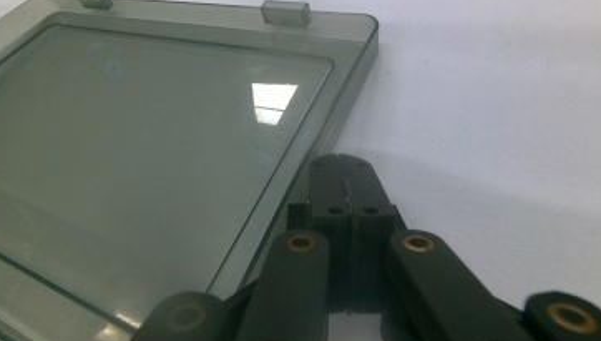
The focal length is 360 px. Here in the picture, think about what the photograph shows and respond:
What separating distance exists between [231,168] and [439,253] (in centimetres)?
6.8

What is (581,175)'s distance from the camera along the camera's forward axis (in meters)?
0.099

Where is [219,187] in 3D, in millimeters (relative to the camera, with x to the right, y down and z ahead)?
(-24, 5, 110)

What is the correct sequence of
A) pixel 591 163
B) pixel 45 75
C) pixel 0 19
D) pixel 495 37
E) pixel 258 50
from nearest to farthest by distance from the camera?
pixel 591 163, pixel 495 37, pixel 258 50, pixel 45 75, pixel 0 19

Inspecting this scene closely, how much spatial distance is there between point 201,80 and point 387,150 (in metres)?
0.080

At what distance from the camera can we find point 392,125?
121 millimetres

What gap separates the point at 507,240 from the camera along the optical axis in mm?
96

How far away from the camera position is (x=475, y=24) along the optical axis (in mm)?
130

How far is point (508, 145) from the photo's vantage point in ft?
0.353

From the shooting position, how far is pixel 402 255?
65 millimetres

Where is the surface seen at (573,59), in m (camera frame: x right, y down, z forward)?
(0.089, -0.036, 0.115)

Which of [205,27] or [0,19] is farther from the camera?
[0,19]

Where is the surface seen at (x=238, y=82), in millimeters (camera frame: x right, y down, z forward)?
(-24, -34, 138)

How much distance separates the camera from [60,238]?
0.114 m

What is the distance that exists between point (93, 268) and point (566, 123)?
145 millimetres

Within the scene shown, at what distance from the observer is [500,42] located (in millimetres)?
125

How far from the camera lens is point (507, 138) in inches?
4.28

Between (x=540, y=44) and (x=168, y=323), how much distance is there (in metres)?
0.138

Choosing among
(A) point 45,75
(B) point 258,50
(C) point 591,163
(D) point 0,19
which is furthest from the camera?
(D) point 0,19

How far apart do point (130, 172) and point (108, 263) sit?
0.034 metres

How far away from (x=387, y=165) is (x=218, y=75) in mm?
77

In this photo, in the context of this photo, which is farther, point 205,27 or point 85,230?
point 205,27

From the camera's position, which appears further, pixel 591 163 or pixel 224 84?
pixel 224 84
